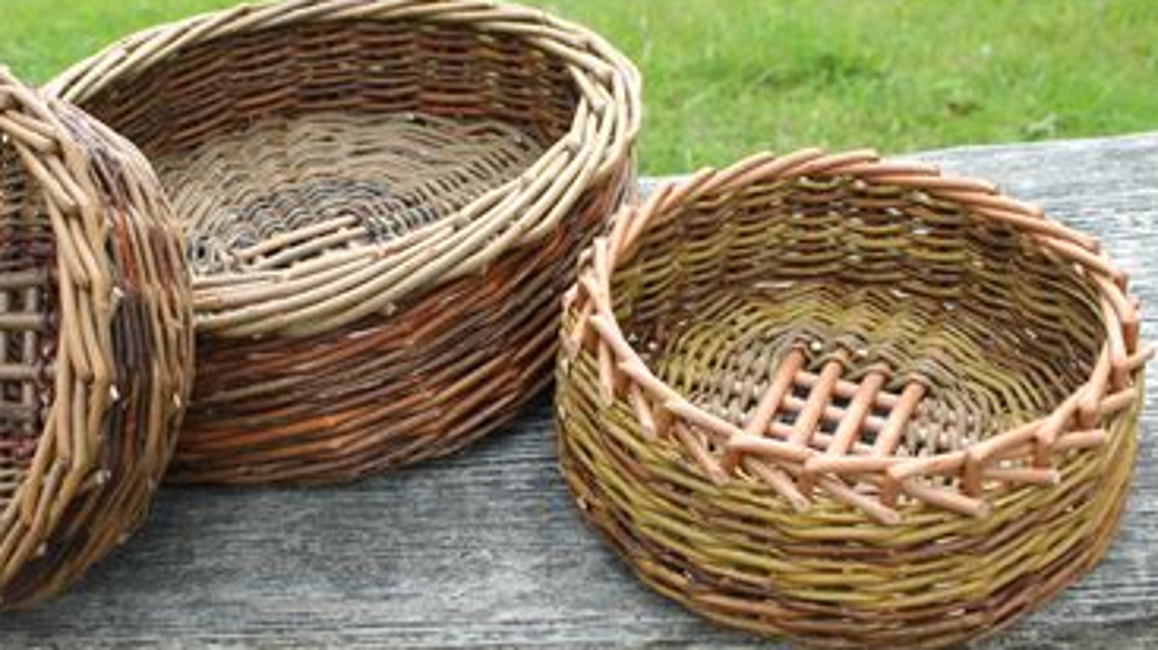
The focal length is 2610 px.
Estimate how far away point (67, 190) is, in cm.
95.6
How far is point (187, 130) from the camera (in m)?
1.311
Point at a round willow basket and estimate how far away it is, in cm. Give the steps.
Location: (850, 399)
Edge pixels: (560, 361), (1134, 437)
Span in pixels = √((1134 - 560)² + (437 - 361)²) = 579 px
Physical span ≈ 23.7 cm
Depth = focal length · physical span / span in pixels = 2610 · 23.7 / 579 = 106.8 cm
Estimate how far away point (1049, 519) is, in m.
0.967
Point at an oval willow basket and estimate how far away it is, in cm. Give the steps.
Location: (370, 216)
Edge pixels: (212, 481), (496, 7)
Span in pixels = √((496 - 212)² + (481 - 7)²) = 553 px
Physical span ≈ 25.8 cm
Depth = focal length · physical span / span in pixels = 2610 · 25.8 / 553 = 121.8 cm
